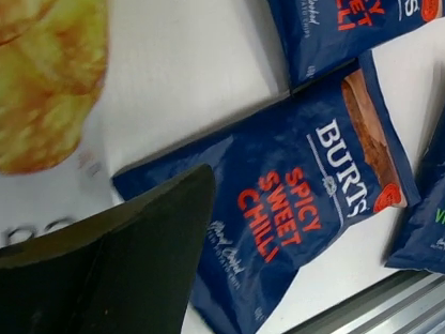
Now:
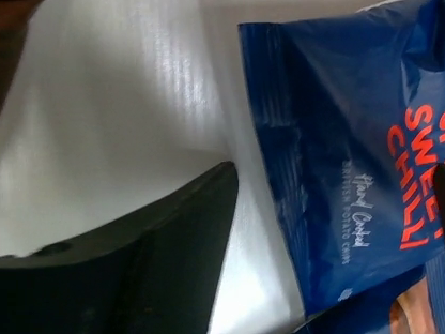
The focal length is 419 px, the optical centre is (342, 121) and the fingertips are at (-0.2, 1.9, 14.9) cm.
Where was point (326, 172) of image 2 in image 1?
out of view
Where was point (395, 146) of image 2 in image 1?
out of view
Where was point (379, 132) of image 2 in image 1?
out of view
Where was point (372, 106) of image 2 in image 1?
out of view
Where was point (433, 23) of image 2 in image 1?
out of view
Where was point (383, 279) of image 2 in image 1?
[333, 61]
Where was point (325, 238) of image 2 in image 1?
[293, 17]
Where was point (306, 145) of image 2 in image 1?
out of view
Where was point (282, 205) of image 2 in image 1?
out of view
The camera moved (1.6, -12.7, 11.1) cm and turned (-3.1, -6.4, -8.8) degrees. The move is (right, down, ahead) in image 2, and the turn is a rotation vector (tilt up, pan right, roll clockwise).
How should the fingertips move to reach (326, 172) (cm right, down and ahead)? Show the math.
Match in image 1: out of view, so can't triangulate
Depth by eye ≈ 13.7 cm
Right of the camera = (x − centre x) × depth ÷ focal length = (326 − 342) × 13.7 ÷ 419 = -0.5 cm
Down from the camera = (y − centre y) × depth ÷ focal length = (172 − 121) × 13.7 ÷ 419 = 1.7 cm
Offset = (right, down, depth) − fingertips = (-0.5, 1.7, 13.7) − (-0.2, 1.9, 14.9) = (-0.3, -0.2, -1.2) cm
Between the fingers? maybe
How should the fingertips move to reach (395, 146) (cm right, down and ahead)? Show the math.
Match in image 1: out of view, so can't triangulate
Depth by eye ≈ 15.3 cm
Right of the camera = (x − centre x) × depth ÷ focal length = (395 − 342) × 15.3 ÷ 419 = 1.9 cm
Down from the camera = (y − centre y) × depth ÷ focal length = (146 − 121) × 15.3 ÷ 419 = 0.9 cm
Offset = (right, down, depth) − fingertips = (1.9, 0.9, 15.3) − (-0.2, 1.9, 14.9) = (2.1, -1.0, 0.4) cm
Between the fingers? maybe
